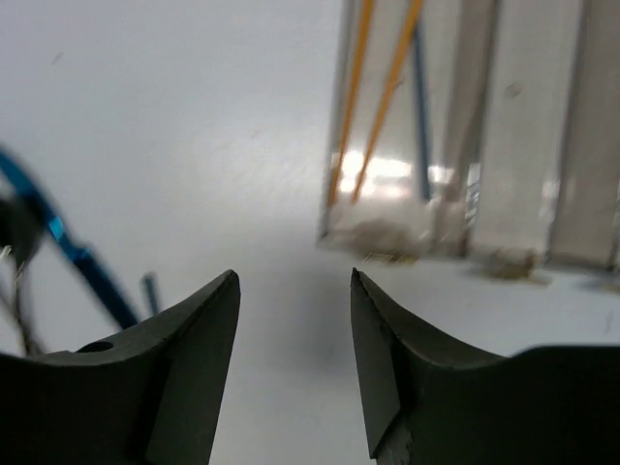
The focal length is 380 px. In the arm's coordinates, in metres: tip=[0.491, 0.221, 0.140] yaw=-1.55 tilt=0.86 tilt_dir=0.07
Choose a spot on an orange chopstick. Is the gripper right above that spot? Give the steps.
Orange chopstick: pixel (366, 157)
Spot straight below the gripper: (313, 256)
Gap right in the picture ≈ 0.036 m
Gap up in the picture ≈ 0.069 m
Picture right, in the arm's axes = (cos(yaw), sin(yaw)) = (cos(-1.55), sin(-1.55)) = (0.021, -1.000)
Picture up, in the arm's axes = (-sin(yaw), cos(yaw)) = (1.000, 0.021)
Move = gap right * picture right + gap up * picture up = 0.036 * (0.021, -1.000) + 0.069 * (1.000, 0.021) = (0.070, -0.035) m
Goal = tip + move = (0.491, 0.221) + (0.070, -0.035) = (0.561, 0.186) m
Length of the move = sqrt(0.070^2 + (-0.035)^2) = 0.078 m
Lined up (within 0.02 m)? 0.078 >= 0.02, so no
